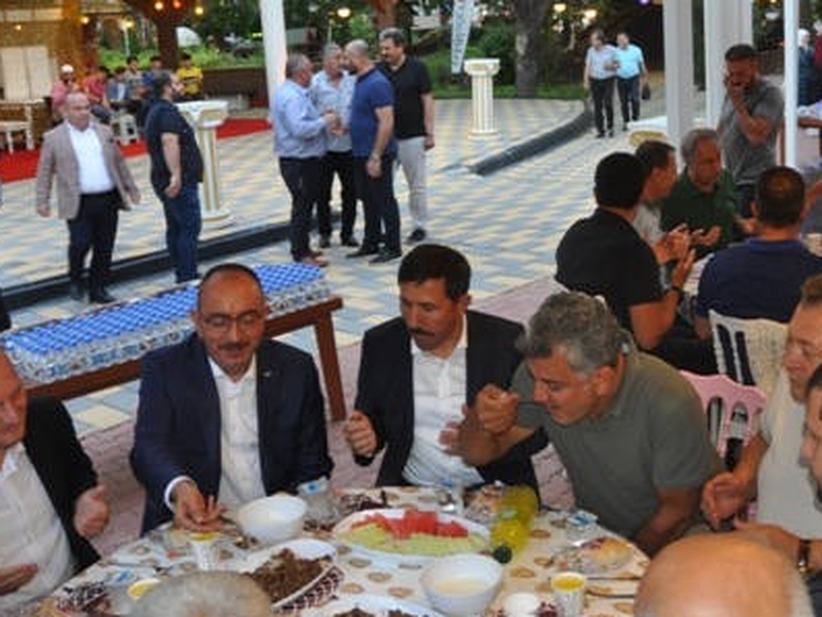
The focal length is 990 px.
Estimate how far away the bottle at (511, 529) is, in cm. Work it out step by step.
Edge pixels: (525, 485), (499, 562)
Real span ≈ 17.7 cm
Span in the image = √((525 − 499)² + (562 − 485)²) = 81 px
Distance = focal length × real span ÷ span in the image = 990 × 17.7 ÷ 81 = 216.3 cm
